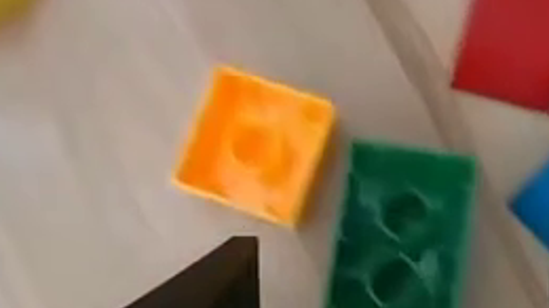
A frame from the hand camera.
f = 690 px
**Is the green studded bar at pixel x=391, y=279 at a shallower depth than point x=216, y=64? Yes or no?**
yes

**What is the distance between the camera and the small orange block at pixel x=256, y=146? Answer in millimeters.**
The depth is 176 mm.

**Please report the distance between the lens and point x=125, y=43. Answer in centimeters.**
About 19.9 cm from the camera.

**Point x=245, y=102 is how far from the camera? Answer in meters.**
It's 0.178 m away.

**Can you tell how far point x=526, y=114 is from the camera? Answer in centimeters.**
Point x=526, y=114 sits about 18.2 cm away.

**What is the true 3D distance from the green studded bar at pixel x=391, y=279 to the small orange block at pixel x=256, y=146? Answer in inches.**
Straight line: 1.9 in.

